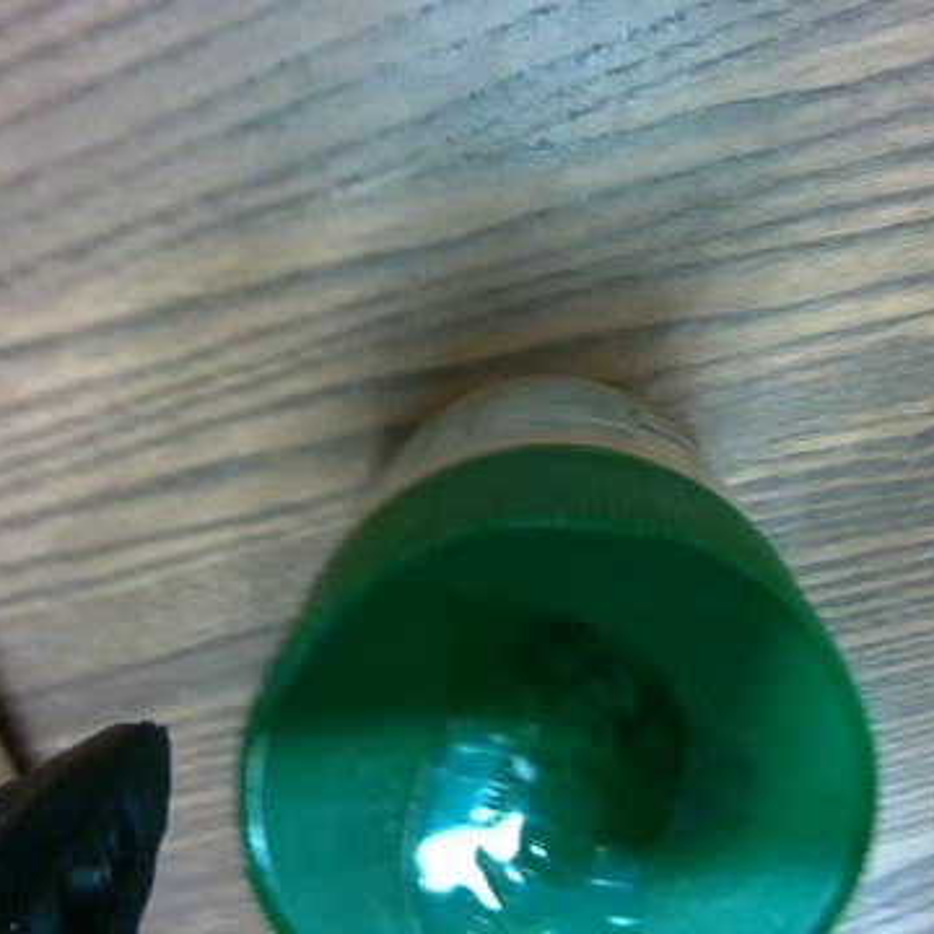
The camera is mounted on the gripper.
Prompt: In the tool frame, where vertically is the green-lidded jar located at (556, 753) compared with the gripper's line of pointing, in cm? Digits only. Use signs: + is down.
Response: -1.4

